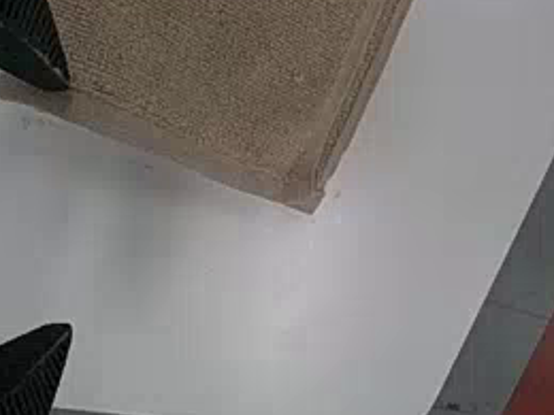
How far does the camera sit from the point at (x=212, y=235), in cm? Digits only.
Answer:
25.0
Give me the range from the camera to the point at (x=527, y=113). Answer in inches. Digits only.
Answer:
12.7
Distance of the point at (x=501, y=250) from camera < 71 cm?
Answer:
yes
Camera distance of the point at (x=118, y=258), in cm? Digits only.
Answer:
23.2
